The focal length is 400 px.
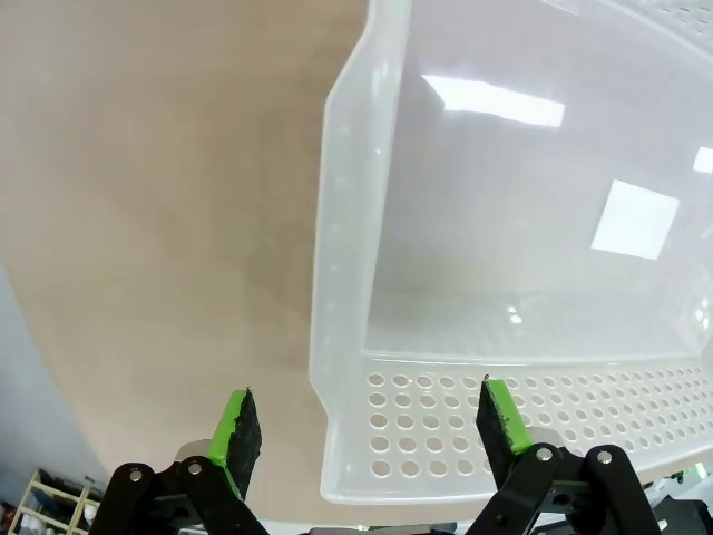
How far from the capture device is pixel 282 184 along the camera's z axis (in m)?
0.153

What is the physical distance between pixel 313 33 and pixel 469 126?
0.219 feet

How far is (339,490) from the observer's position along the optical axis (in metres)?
0.138

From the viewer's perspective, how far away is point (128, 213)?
0.156m

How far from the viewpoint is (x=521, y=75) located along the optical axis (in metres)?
0.131

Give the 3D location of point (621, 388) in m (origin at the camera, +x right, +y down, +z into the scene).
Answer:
(0.157, 0.068, 0.196)

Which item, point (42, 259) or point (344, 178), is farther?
point (42, 259)

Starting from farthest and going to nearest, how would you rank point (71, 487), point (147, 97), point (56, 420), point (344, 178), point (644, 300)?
point (71, 487), point (56, 420), point (644, 300), point (147, 97), point (344, 178)

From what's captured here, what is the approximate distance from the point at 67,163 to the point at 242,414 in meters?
0.133

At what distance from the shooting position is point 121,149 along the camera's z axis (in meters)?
0.142

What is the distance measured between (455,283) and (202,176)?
0.386 ft

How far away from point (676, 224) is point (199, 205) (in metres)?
0.232

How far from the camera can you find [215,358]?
199 millimetres

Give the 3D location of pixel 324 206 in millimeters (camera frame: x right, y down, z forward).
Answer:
(-6, -13, 81)

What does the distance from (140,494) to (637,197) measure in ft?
0.722

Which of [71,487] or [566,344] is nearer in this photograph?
[566,344]

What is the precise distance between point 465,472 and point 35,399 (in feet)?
7.742

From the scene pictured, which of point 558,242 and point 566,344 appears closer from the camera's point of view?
point 558,242

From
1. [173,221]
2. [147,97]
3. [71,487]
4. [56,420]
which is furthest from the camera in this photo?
[71,487]

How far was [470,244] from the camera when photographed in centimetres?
16.8

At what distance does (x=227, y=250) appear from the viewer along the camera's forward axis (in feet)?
0.549

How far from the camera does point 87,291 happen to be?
0.580 feet

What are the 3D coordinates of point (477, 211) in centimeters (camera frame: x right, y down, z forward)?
(5.0, -2.5, 16.0)
